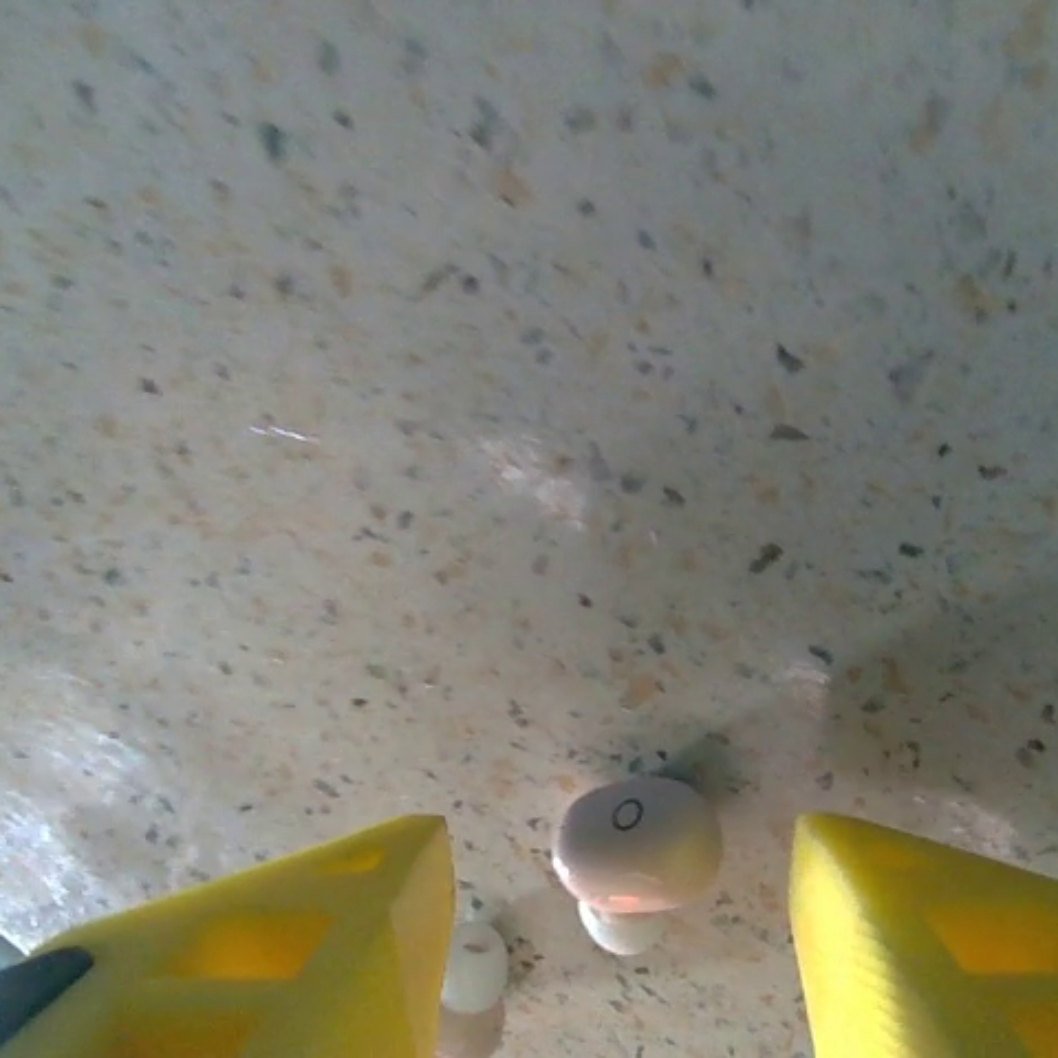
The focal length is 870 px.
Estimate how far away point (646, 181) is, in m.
0.085
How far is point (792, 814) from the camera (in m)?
0.106
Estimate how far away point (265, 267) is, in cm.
10.4
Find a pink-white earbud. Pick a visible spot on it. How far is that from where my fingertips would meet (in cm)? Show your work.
Where the fingertips would meet: at (619, 858), depth ≈ 9.3 cm
Pink-white earbud: at (635, 840), depth ≈ 10.3 cm
Ahead = object depth - fingertip depth = 10.3 - 9.3 = 1.0 cm
Right of the fingertips ≈ 0.2 cm
Down from the fingertips ≈ 0.2 cm
Distance = √(ahead² + right² + down²) = √(1.0² + 0.2² + 0.2²) = 1.0 cm
